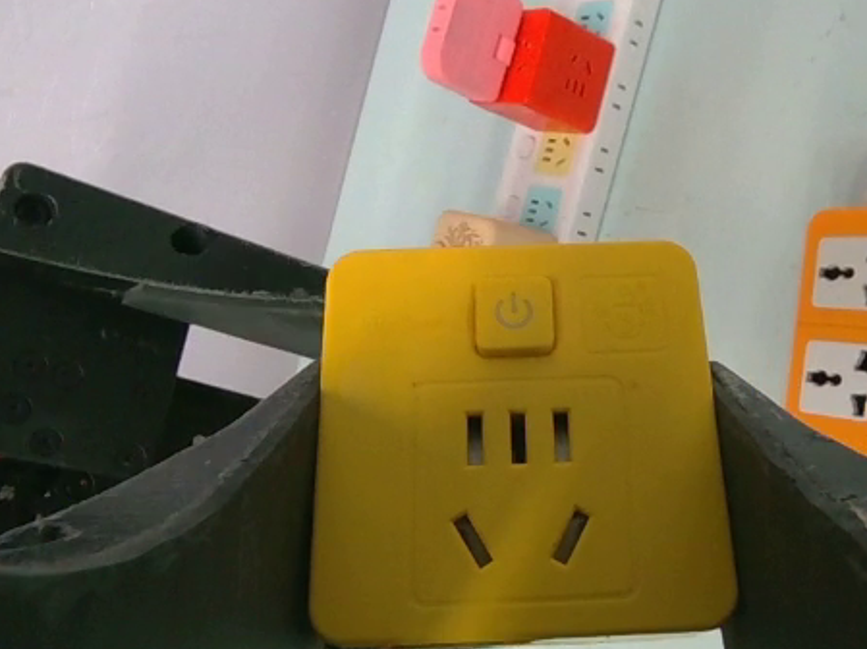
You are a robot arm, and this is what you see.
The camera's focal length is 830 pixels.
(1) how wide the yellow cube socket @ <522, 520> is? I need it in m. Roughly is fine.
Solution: approximately 0.06 m
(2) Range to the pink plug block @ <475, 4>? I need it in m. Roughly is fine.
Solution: approximately 0.47 m
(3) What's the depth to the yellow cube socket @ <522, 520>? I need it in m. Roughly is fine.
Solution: approximately 0.11 m
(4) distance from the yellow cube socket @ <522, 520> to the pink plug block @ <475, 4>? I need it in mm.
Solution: approximately 402 mm
